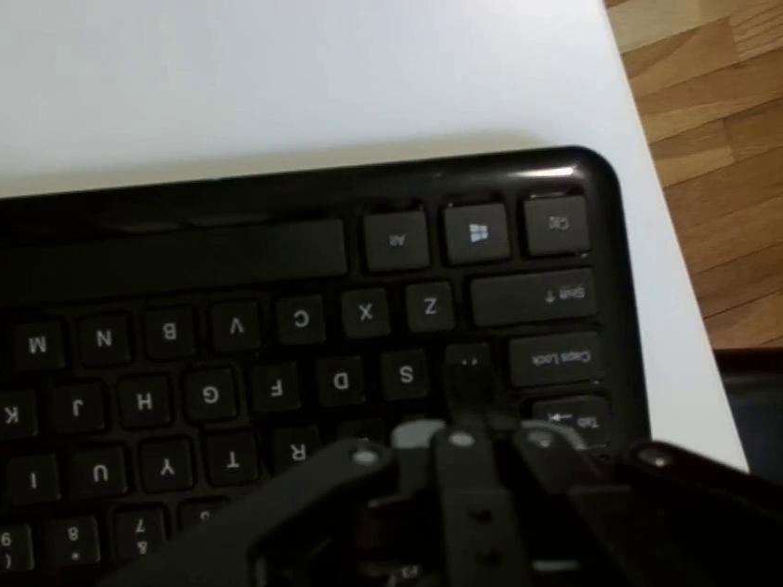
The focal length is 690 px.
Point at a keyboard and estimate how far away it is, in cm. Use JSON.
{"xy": [37, 371], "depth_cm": 19.7}
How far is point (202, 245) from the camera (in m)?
0.199
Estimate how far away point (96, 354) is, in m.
0.198
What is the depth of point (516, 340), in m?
0.201
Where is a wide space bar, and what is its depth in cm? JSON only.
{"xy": [248, 254], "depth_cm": 19.9}
